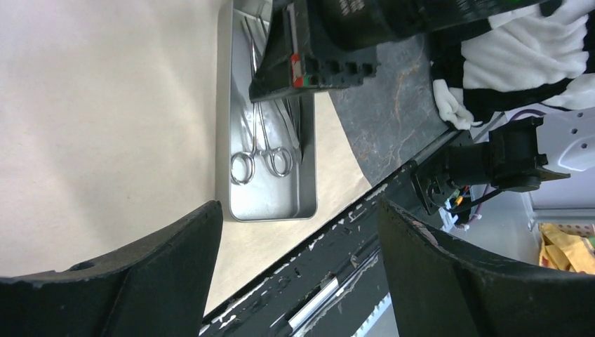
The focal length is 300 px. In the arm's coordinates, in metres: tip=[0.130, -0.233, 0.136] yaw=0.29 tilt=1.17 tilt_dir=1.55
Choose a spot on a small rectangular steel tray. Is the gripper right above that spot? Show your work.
Small rectangular steel tray: pixel (273, 198)
Spot straight below the gripper: (209, 215)
Offset right in the picture ≈ 0.061 m
Offset up in the picture ≈ 0.018 m
Picture right, in the arm's axes = (cos(yaw), sin(yaw)) = (cos(0.29), sin(0.29)) = (0.958, 0.286)
Picture up, in the arm's axes = (-sin(yaw), cos(yaw)) = (-0.286, 0.958)
Move = offset right · picture right + offset up · picture up = 0.061 · (0.958, 0.286) + 0.018 · (-0.286, 0.958) = (0.053, 0.035) m
Target = tip + move = (0.130, -0.233) + (0.053, 0.035) = (0.183, -0.198) m
Distance to move = √(0.053² + 0.035²) = 0.064 m
Lined up (within 0.02 m)? 0.064 ≥ 0.02, so no
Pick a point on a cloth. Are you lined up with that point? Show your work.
Cloth: pixel (513, 61)
Spot straight below the gripper: (209, 215)
Offset right in the picture ≈ 0.385 m
Offset up in the picture ≈ 0.219 m
Picture right, in the arm's axes = (cos(yaw), sin(yaw)) = (cos(0.29), sin(0.29)) = (0.958, 0.286)
Picture up, in the arm's axes = (-sin(yaw), cos(yaw)) = (-0.286, 0.958)
Move = offset right · picture right + offset up · picture up = 0.385 · (0.958, 0.286) + 0.219 · (-0.286, 0.958) = (0.306, 0.320) m
Target = tip + move = (0.130, -0.233) + (0.306, 0.320) = (0.436, 0.087) m
Distance to move = √(0.306² + 0.320²) = 0.443 m
Lined up (within 0.02 m)? 0.443 ≥ 0.02, so no
